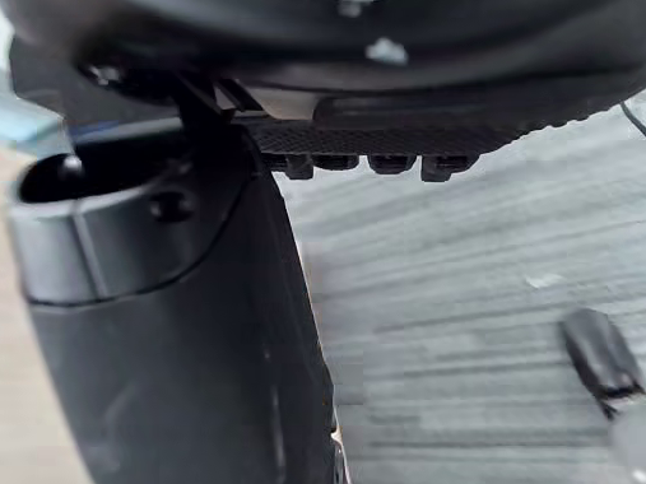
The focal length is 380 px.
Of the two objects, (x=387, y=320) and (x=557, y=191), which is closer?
(x=557, y=191)

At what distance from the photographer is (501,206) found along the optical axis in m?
0.622

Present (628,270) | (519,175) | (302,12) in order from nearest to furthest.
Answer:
(302,12)
(628,270)
(519,175)

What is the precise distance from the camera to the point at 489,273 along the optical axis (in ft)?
2.006

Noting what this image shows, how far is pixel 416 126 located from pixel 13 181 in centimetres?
5.8

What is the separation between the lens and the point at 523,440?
543 mm

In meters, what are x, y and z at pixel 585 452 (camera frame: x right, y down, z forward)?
(0.347, 0.279, 0.499)

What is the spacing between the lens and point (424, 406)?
0.626 meters

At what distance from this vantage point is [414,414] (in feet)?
2.074

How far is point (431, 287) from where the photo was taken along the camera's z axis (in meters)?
0.659

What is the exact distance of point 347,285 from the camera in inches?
29.52

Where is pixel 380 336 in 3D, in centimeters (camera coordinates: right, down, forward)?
(10.3, 17.1, 69.1)

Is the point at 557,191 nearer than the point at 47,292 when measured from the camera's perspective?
No

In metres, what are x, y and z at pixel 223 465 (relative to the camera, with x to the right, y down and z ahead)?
(-0.014, 0.031, 0.053)

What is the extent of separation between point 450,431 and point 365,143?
25.21 inches

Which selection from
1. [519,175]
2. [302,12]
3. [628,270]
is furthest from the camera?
[519,175]

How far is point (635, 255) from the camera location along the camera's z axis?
513 mm

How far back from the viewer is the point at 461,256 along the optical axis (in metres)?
0.641

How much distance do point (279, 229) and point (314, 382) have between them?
0.026 metres

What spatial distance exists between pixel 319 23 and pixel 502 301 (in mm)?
628

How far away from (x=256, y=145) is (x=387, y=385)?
0.667 m

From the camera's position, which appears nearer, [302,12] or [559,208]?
[302,12]

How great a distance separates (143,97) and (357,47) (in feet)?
0.088
